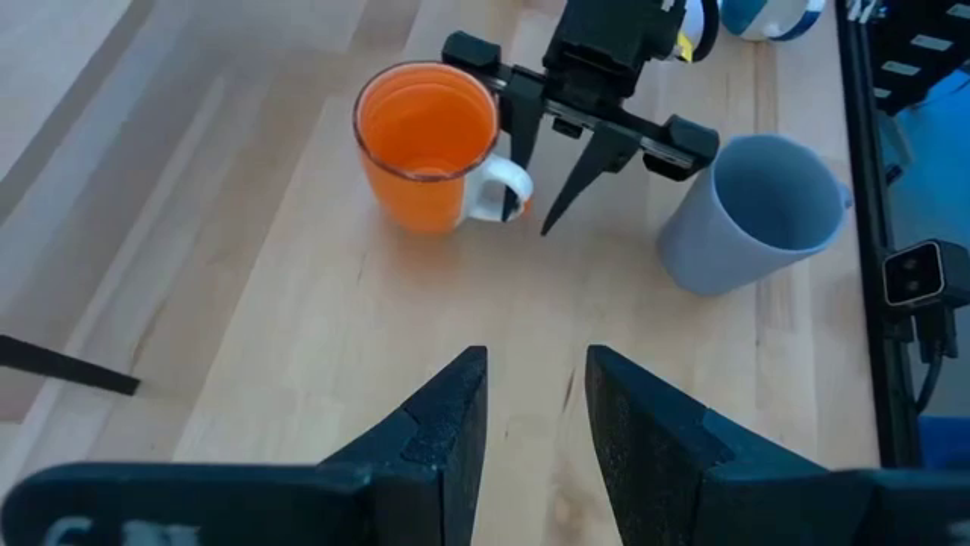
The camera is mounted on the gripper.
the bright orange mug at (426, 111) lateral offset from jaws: left 53 mm
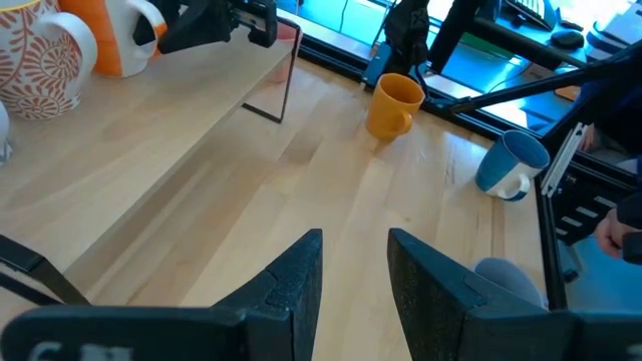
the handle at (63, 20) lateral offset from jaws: left 215 mm
